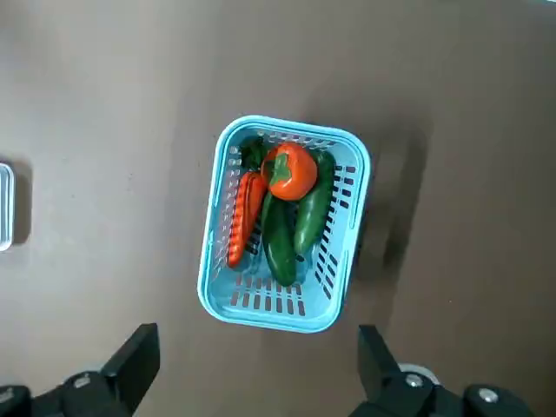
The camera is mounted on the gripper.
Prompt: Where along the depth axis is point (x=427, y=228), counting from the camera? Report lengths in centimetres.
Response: Approx. 60.2 cm.

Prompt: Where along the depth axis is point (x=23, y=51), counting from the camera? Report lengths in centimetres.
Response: Approx. 53.8 cm.

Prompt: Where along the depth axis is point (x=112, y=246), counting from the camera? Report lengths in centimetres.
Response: Approx. 59.1 cm.

